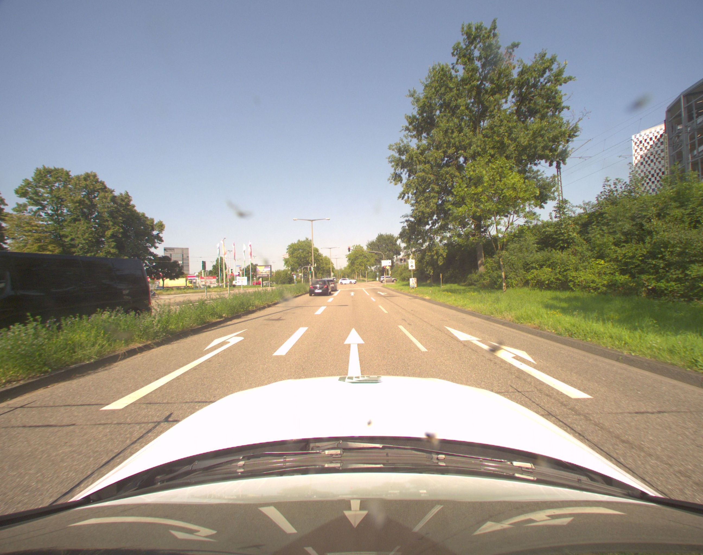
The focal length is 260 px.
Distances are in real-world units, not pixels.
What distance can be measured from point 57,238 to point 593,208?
75.7 meters

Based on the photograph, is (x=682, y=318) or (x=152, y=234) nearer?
(x=682, y=318)

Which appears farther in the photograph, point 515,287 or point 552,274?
point 515,287

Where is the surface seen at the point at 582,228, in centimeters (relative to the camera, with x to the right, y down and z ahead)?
(1562, -325, 1816)

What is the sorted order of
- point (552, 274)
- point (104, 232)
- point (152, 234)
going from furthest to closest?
point (152, 234) > point (104, 232) > point (552, 274)

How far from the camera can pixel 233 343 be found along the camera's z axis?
6.42 meters

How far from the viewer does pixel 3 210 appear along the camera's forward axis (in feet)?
171

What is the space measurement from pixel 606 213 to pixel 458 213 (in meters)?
9.31

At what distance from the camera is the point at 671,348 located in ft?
13.7

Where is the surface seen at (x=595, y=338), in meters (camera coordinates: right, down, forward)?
(4.80, 1.25, 5.28)

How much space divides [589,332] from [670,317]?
326cm

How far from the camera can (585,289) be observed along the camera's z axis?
12216mm

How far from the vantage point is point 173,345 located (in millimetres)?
6300

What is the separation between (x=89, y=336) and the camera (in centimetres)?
533

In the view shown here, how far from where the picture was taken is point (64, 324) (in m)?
4.59

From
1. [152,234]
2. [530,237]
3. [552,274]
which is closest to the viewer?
[552,274]

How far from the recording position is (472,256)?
29321mm

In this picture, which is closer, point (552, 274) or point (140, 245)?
point (552, 274)

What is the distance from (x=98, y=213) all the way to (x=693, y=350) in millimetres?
68065

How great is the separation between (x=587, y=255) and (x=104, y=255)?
64771mm

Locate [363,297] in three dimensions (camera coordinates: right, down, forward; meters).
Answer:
(0.52, 1.68, 20.30)

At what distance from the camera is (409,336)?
22.2 ft

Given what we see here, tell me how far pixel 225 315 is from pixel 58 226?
58678 millimetres
